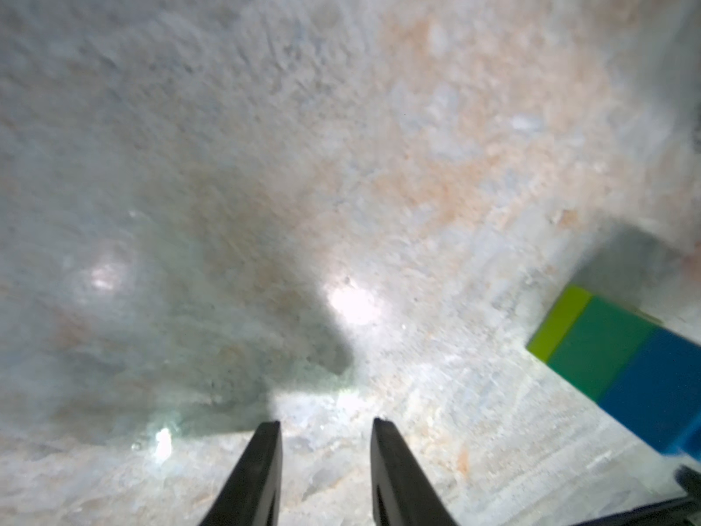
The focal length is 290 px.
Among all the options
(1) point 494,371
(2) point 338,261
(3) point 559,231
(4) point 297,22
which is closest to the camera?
(4) point 297,22

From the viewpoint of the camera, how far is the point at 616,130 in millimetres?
102

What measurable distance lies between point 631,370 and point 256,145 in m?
0.134

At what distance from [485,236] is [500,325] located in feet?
0.132

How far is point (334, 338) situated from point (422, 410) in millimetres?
59

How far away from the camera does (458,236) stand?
0.095 metres

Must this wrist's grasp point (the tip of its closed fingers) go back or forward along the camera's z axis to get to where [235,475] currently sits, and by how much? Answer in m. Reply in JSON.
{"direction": "back", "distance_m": 0.027}

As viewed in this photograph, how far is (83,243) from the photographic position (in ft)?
0.191

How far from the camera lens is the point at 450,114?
79 millimetres

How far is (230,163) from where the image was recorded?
6.3 centimetres

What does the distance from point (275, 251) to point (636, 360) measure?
12.1 centimetres

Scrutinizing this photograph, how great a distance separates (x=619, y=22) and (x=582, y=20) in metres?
0.013

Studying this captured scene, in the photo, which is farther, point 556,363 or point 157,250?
point 556,363

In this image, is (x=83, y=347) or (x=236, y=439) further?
(x=236, y=439)

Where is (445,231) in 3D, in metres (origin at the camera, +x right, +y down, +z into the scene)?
(0.028, -0.009, 0.093)

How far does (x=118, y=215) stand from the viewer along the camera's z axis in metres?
0.059

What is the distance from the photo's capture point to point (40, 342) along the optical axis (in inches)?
2.44

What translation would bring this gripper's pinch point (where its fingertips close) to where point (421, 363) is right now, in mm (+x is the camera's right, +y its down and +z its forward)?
(35, -17, 19)

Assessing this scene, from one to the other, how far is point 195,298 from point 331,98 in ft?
0.182

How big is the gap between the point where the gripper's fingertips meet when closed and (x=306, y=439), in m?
0.018

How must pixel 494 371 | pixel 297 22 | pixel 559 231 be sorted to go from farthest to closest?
pixel 494 371, pixel 559 231, pixel 297 22

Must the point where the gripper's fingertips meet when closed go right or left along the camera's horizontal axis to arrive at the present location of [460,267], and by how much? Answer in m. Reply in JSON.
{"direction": "right", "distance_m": 0.044}

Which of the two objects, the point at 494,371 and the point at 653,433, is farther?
the point at 494,371

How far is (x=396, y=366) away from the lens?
10.9cm

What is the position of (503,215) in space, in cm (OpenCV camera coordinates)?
(4.8, -1.4, 9.9)

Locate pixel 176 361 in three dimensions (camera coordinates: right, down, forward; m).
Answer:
(-0.048, 0.025, 0.076)

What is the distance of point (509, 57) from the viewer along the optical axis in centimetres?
7.8
